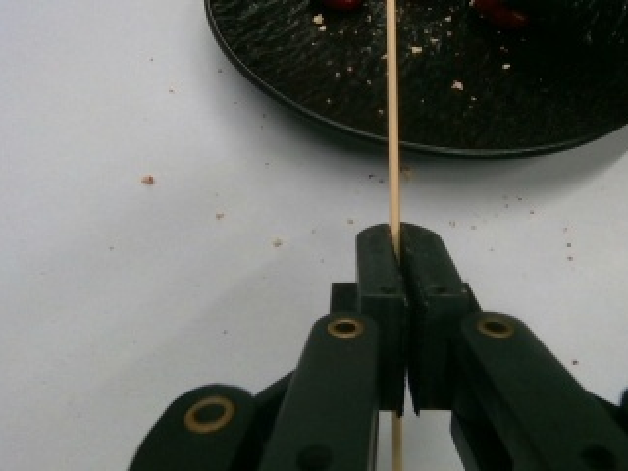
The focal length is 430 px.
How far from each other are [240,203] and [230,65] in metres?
0.076

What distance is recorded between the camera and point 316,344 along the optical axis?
0.222ft

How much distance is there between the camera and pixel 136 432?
0.122m

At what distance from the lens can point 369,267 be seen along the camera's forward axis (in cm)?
8.6

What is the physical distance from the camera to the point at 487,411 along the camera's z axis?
0.193 ft

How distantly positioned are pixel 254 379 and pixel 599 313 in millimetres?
113

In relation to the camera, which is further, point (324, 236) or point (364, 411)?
point (324, 236)

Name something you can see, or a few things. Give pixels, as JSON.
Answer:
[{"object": "skewer", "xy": [391, 118]}]

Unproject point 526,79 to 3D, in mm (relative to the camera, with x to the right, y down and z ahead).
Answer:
(90, -66, 172)

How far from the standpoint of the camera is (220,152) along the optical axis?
171 mm

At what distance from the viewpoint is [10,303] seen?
142mm

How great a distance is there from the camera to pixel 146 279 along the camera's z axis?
145mm

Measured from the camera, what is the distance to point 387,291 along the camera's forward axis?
0.078 m

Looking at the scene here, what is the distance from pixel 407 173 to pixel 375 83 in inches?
1.58

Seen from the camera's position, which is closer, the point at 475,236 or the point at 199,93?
the point at 475,236

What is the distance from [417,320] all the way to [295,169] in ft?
0.328

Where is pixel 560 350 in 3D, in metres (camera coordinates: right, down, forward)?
(0.077, 0.036, 0.127)

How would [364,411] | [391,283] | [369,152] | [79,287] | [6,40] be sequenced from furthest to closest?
1. [6,40]
2. [369,152]
3. [79,287]
4. [391,283]
5. [364,411]
